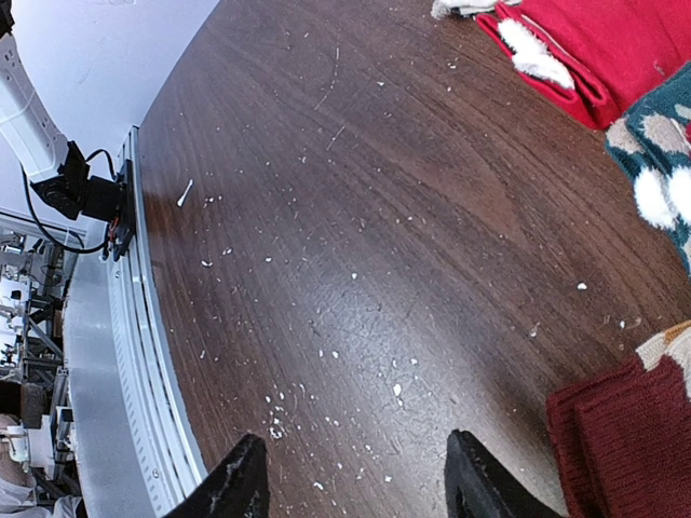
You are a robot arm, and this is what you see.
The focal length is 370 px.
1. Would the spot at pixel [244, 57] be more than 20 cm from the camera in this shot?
Yes.
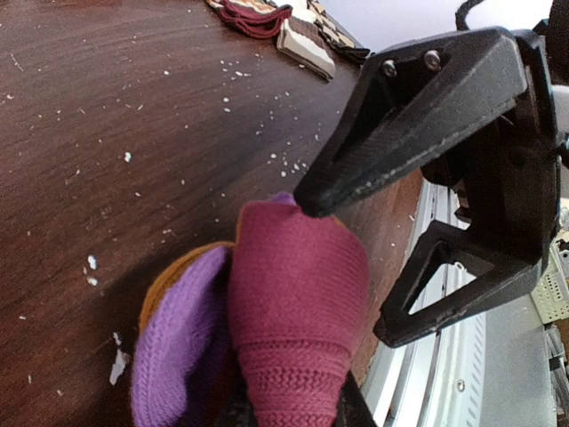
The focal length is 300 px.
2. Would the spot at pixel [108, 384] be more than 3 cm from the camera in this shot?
Yes.
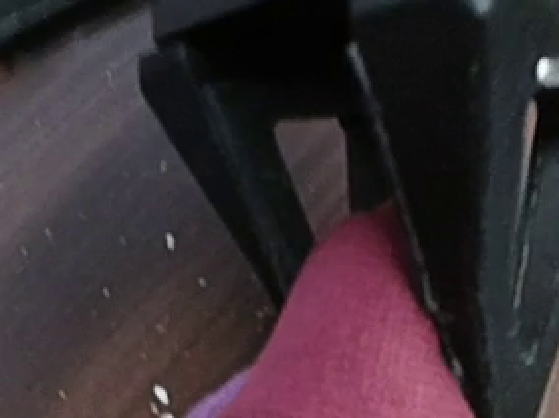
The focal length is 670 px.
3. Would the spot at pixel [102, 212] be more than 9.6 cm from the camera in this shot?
Yes.
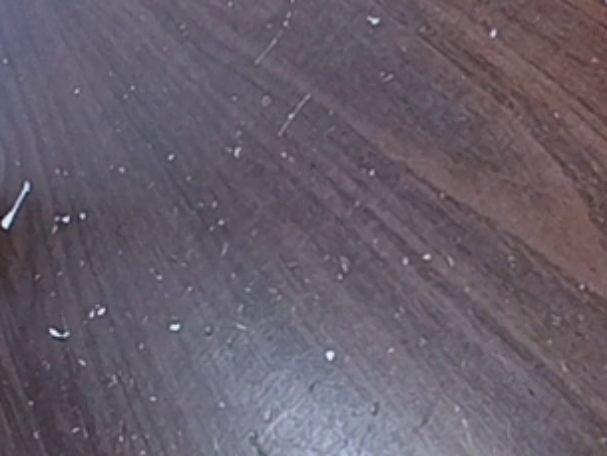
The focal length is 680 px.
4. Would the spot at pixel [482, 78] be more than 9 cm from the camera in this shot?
Yes.
